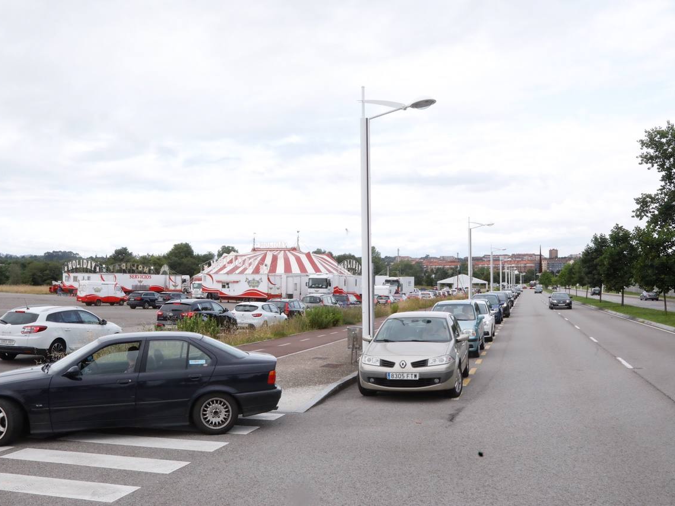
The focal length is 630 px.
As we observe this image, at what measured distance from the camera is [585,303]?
6383 centimetres

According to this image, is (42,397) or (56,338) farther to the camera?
(56,338)

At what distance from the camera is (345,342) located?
68.9ft

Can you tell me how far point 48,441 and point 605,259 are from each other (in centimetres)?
4691

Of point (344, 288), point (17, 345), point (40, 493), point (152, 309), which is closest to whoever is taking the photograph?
point (40, 493)

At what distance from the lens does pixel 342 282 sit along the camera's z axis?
58.5m

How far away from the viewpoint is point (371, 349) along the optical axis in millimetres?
11477

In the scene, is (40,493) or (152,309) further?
(152,309)

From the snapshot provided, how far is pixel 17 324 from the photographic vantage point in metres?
16.3

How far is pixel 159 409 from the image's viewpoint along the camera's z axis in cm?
786

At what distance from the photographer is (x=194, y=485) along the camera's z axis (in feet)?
19.1

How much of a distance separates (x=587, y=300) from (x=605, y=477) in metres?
72.4

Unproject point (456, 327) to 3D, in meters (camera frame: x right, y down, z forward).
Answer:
(2.49, 1.57, 13.17)

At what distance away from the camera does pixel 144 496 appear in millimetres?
5496

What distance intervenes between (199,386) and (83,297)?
49.4 m

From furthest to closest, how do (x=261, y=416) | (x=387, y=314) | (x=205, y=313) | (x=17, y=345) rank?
(x=387, y=314)
(x=205, y=313)
(x=17, y=345)
(x=261, y=416)

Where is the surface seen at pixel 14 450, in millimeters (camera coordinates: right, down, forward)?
(-3790, 2319, 7264)

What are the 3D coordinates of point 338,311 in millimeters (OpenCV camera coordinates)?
(52, 2859, 30649)

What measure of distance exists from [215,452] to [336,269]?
5779 cm

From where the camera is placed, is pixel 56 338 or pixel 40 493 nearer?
pixel 40 493

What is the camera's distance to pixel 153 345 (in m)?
8.13

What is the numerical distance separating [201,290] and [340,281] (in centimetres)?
1457

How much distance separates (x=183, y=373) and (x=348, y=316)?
2446 cm
